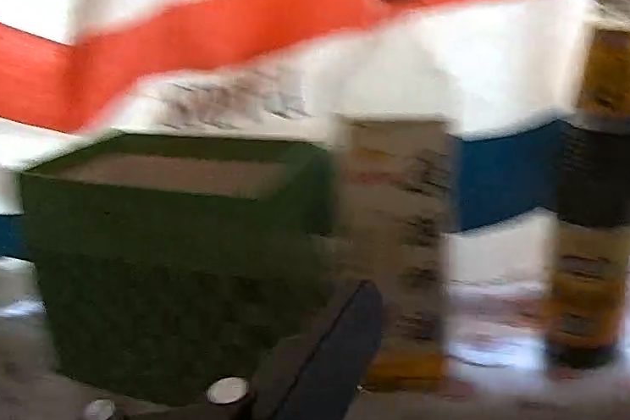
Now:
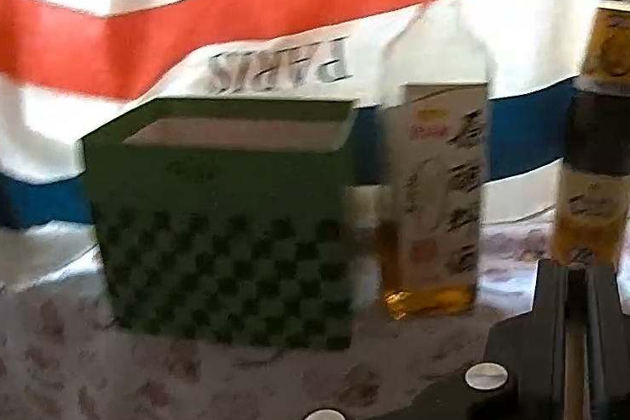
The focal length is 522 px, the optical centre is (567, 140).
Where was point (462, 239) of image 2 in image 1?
[420, 301]
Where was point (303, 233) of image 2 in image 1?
[224, 289]
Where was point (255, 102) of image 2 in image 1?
[210, 140]
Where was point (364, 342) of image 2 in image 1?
hidden
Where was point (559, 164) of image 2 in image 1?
[550, 217]
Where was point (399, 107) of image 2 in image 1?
[343, 147]
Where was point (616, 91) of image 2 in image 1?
[611, 126]
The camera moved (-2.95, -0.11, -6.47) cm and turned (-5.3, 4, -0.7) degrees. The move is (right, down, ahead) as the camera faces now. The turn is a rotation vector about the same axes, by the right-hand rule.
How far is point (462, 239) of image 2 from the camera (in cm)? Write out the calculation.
Match in image 1: (420, 301)
Lens distortion: too large to triangulate
Depth by eye ≈ 33.8 cm
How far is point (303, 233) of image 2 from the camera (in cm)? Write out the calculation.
Match in image 1: (224, 289)
Lens distortion: too large to triangulate
Depth by eye ≈ 26.0 cm
